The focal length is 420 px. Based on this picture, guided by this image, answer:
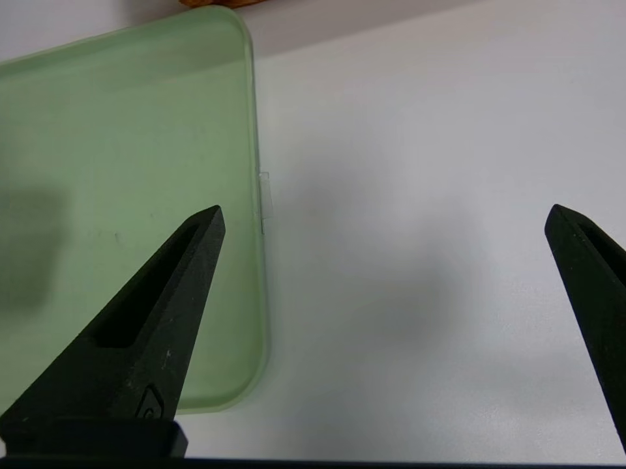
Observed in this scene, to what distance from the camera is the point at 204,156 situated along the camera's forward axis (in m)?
0.292

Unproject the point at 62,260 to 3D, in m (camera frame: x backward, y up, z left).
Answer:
(-0.305, -0.018, 0.172)

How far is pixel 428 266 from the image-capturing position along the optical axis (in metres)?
0.233

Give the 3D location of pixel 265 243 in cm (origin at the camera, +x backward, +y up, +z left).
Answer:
(-26.6, -0.5, 2.9)

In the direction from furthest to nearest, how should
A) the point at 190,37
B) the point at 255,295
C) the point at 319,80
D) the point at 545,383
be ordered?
the point at 190,37 → the point at 319,80 → the point at 255,295 → the point at 545,383

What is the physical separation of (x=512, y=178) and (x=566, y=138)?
38mm

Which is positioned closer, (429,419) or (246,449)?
(429,419)

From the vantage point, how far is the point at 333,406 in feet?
0.757

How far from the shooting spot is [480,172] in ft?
0.777

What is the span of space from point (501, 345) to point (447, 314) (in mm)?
32

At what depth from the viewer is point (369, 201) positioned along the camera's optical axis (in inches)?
9.93

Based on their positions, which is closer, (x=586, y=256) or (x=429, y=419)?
(x=586, y=256)

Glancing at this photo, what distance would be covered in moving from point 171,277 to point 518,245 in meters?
0.193

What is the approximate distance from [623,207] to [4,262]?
15.78 inches

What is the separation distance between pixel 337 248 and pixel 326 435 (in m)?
0.104

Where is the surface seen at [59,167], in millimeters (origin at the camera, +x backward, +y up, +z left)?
(-326, 49, 185)

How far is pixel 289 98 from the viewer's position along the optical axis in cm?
28.5

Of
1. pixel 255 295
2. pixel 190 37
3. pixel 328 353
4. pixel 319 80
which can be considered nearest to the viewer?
pixel 328 353

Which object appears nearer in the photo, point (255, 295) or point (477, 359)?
point (477, 359)

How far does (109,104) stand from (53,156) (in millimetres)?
57

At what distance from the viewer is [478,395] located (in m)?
0.210

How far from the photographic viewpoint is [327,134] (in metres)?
0.271

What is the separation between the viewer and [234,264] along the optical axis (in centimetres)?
26.7
